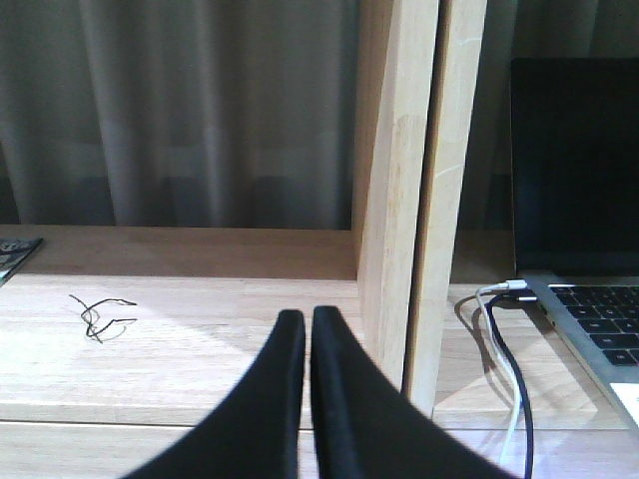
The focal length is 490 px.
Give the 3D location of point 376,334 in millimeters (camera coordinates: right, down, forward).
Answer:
(45, 74, 321)

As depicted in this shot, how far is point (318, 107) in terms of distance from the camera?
62.1 centimetres

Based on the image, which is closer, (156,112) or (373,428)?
(373,428)

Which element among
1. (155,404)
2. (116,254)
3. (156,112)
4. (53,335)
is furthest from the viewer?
(156,112)

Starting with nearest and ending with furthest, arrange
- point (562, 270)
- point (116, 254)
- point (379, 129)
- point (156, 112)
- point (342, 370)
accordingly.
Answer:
point (342, 370) → point (379, 129) → point (562, 270) → point (116, 254) → point (156, 112)

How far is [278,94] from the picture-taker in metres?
0.618

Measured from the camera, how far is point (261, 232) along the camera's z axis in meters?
0.597

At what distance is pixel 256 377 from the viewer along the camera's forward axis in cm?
8.6

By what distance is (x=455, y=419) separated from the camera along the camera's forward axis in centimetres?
34.1

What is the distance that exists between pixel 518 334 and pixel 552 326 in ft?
0.109

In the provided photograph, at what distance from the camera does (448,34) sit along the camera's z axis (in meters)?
0.245

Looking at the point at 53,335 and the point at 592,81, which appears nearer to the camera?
the point at 53,335

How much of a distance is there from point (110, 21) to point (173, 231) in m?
0.253

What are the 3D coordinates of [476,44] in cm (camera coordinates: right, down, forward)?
(8.4, -8.7, 24.7)

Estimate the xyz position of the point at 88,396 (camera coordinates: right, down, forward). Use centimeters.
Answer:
(-15.1, 12.2, 34.4)

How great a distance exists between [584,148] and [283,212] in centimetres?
36.1

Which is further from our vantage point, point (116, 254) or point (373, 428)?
point (116, 254)

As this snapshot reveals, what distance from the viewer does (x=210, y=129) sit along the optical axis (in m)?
0.625

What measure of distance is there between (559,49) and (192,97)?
1.462 feet

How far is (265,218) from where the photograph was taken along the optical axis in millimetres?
677

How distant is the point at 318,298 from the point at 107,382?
18.7cm

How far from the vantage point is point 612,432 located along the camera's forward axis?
0.341m

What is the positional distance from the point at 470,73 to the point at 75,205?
0.590 meters
